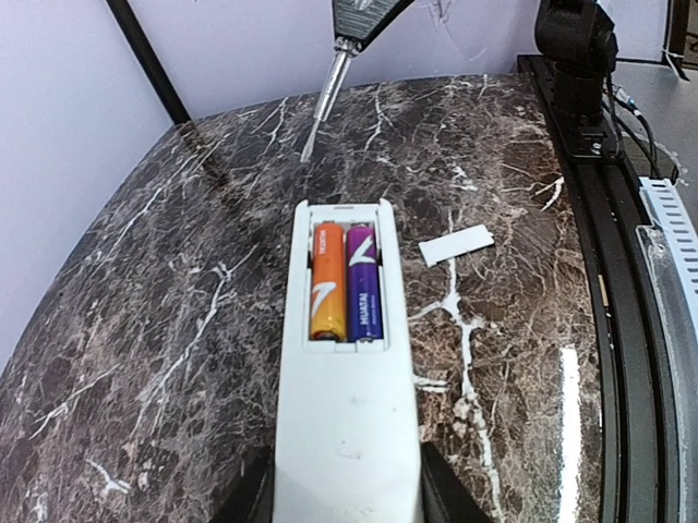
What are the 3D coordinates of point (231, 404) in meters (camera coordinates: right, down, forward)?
(-0.085, 0.112, 0.273)

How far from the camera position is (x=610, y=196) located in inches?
11.64

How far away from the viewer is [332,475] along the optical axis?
0.077 metres

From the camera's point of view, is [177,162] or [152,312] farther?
[177,162]

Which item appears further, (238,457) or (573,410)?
(238,457)

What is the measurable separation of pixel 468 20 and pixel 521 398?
1.902ft

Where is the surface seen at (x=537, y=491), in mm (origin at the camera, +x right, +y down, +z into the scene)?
(119, 138, 175)

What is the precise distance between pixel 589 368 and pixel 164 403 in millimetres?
339

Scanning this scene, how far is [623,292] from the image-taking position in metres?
0.233

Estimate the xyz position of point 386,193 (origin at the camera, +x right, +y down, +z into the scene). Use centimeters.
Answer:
(4.8, -7.1, 37.9)

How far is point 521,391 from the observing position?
8.59 inches

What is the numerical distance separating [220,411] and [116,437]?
0.120 m

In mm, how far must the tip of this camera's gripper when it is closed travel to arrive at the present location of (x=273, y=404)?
187

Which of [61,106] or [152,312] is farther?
[61,106]

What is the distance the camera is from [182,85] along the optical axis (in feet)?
2.421

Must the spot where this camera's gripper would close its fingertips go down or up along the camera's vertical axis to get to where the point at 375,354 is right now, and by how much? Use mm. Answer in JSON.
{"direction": "up", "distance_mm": 30}

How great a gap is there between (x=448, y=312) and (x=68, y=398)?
0.403 m

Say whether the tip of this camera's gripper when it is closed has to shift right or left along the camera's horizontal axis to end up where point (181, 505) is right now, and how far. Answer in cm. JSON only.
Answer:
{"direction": "left", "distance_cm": 12.3}

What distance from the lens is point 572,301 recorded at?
246mm

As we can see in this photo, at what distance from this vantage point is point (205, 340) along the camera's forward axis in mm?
322

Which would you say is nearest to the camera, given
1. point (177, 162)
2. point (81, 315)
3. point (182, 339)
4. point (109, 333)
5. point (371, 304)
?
point (371, 304)

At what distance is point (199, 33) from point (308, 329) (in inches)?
30.00

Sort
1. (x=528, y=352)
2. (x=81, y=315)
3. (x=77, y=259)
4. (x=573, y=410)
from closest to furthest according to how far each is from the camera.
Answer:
(x=573, y=410), (x=528, y=352), (x=81, y=315), (x=77, y=259)

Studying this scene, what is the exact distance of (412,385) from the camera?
0.091 meters

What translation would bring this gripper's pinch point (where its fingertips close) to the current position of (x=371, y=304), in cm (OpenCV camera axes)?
(0.7, -4.2, 1.5)

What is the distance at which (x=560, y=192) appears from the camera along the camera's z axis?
1.030 ft

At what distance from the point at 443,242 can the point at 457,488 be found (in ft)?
0.862
